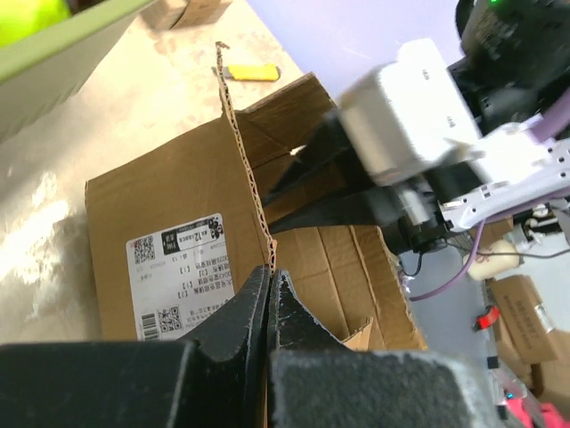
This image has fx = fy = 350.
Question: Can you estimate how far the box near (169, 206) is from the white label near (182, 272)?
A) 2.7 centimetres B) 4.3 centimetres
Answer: B

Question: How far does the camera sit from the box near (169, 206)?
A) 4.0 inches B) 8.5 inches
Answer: B

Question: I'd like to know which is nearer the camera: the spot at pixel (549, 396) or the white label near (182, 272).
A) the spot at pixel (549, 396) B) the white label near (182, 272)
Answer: B

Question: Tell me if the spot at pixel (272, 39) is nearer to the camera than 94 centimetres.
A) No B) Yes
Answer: B

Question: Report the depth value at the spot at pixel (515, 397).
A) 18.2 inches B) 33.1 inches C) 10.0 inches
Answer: B

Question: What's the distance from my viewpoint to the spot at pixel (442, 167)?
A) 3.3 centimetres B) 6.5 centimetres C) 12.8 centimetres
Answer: C

